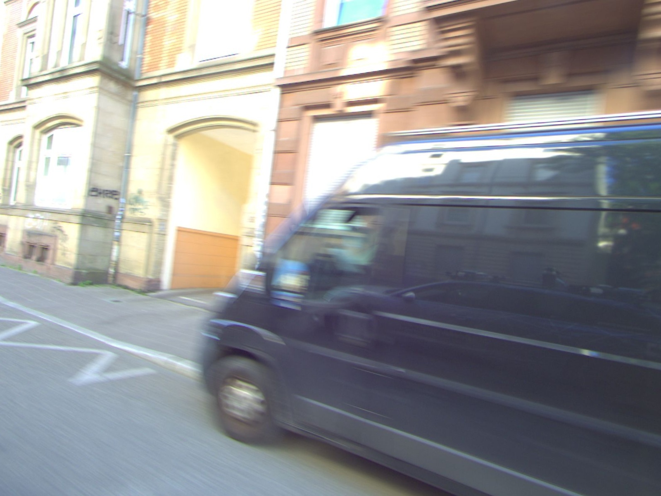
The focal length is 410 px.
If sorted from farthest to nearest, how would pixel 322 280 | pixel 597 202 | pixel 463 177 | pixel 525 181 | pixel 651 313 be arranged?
1. pixel 322 280
2. pixel 463 177
3. pixel 525 181
4. pixel 597 202
5. pixel 651 313

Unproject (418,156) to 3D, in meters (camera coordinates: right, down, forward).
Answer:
(0.55, -0.55, 2.59)

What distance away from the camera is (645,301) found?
1918 mm

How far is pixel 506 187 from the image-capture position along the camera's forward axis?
2290 mm

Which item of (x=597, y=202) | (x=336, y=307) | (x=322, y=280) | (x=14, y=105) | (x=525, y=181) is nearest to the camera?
(x=597, y=202)

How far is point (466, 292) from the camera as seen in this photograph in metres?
2.34

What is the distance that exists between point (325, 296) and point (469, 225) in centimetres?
108

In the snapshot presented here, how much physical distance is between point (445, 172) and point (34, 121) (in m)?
12.9

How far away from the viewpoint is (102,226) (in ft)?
32.9

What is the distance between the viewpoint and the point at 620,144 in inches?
80.2

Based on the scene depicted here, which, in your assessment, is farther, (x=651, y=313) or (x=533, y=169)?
(x=533, y=169)

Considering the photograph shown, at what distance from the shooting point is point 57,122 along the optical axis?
10.9 meters

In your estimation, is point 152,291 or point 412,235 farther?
point 152,291

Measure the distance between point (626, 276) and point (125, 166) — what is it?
11060 millimetres

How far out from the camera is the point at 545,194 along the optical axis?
2179mm

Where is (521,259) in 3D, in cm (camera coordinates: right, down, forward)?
(103, 6, 222)

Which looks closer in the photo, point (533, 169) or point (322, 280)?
point (533, 169)

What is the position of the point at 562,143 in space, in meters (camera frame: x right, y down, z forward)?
(1.23, -0.53, 2.21)

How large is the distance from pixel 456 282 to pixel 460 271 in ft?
0.23

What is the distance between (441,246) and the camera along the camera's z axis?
2433mm

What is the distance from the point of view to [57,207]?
1087 cm

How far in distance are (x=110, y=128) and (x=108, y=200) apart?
1717 millimetres

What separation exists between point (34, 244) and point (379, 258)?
1136 centimetres
